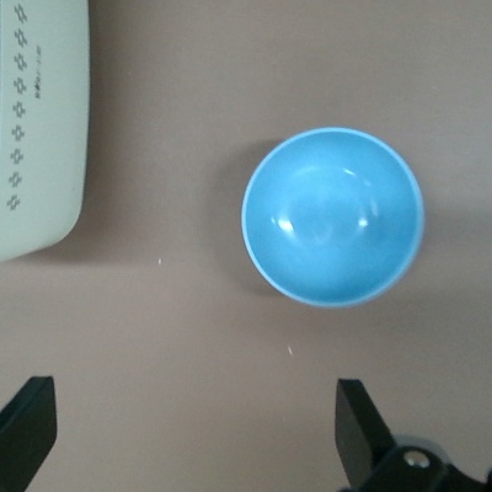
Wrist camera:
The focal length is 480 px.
Would tapping the blue bowl at (332, 218) from the left move it closer to the middle of the image?
Answer: No
When the blue bowl at (332, 218) is dragged toward the photo's centre, which side of it trails, left or right?
Answer: Right
